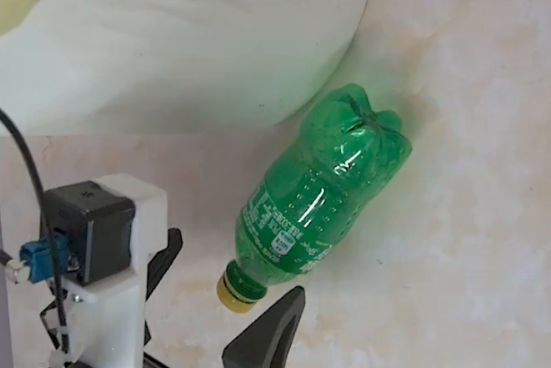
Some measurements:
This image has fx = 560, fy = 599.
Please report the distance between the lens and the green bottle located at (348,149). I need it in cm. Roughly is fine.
31 cm

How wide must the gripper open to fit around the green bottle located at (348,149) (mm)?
57 mm

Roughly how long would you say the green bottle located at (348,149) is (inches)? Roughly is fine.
6 in

